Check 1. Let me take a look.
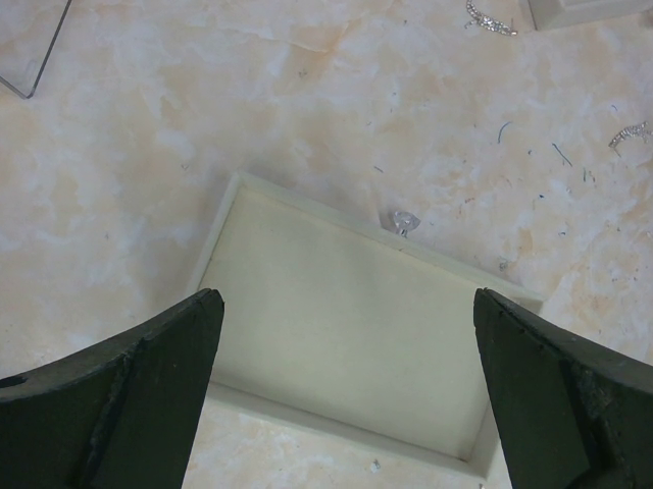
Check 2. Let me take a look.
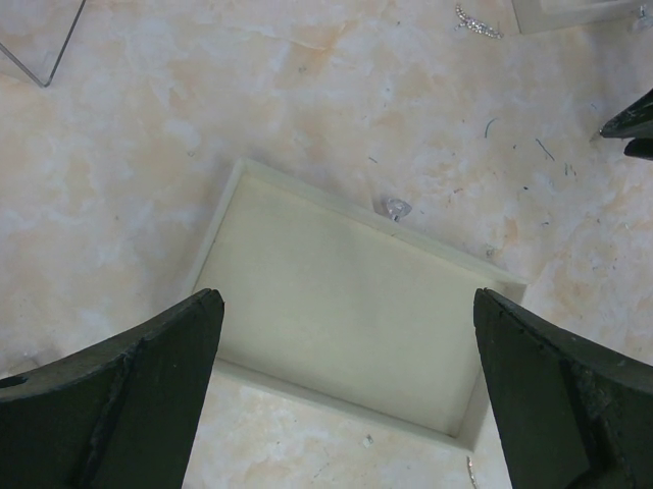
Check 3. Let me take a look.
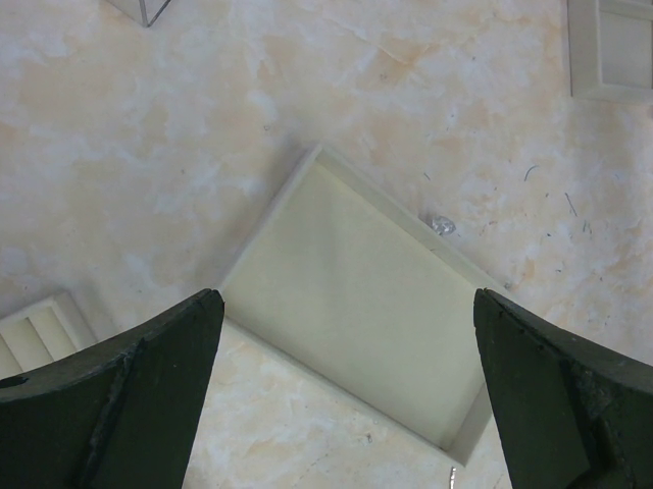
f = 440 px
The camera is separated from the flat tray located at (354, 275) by 32.2 centimetres.
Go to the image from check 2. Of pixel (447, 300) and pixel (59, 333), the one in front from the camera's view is pixel (59, 333).
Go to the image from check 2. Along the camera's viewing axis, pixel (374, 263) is 32.1 centimetres out.
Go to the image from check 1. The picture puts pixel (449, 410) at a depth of 30.9 centimetres.
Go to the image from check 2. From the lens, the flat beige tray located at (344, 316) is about 31.5 centimetres away.
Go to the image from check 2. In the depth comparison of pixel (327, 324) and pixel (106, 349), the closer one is pixel (106, 349).
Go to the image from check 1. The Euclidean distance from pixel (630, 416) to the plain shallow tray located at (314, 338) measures 23.8 centimetres.
